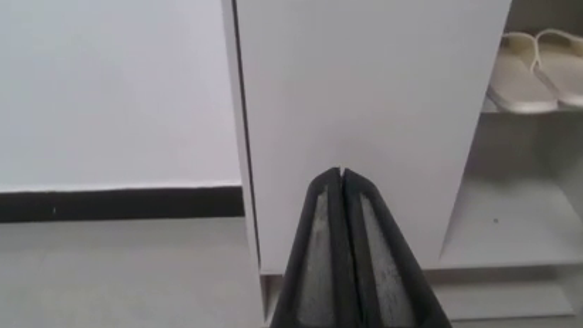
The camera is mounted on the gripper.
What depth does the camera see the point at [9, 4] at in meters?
0.599 metres.

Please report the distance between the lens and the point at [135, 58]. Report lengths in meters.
0.637 metres.

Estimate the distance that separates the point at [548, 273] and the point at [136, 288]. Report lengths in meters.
0.614 metres.

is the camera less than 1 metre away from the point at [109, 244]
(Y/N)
Y.

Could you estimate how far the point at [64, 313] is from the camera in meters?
0.646 metres.

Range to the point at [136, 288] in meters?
0.676 metres.

